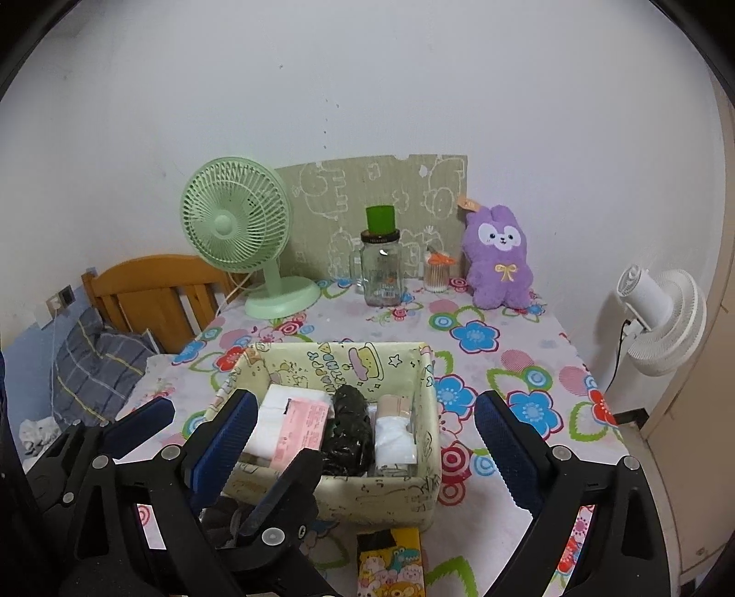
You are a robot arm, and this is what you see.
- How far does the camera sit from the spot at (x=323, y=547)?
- It's about 187 mm away.
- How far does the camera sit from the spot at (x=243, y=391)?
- It's about 107 mm away.
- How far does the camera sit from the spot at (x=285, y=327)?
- It's about 519 mm away.
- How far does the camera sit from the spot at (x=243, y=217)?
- It's about 405 mm away.
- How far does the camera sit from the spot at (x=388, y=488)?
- It's about 154 mm away.
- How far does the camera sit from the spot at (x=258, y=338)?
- It's about 493 mm away.
